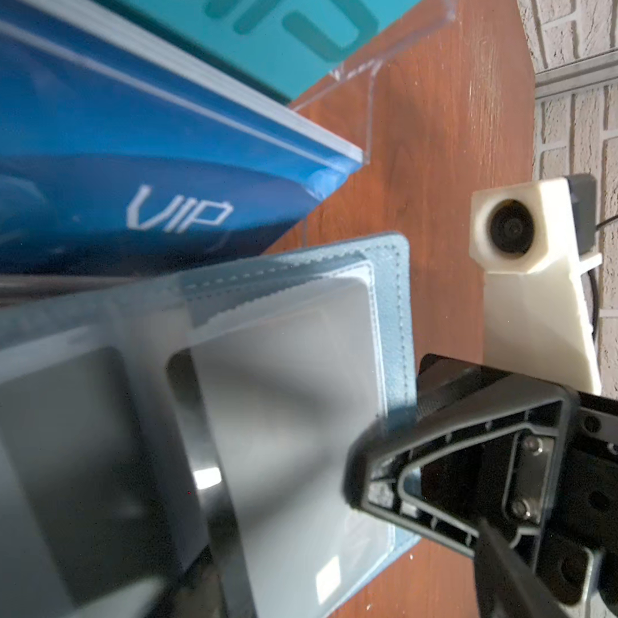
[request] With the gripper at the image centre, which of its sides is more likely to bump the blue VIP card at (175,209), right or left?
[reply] Left
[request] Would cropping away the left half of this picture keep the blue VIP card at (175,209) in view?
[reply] No
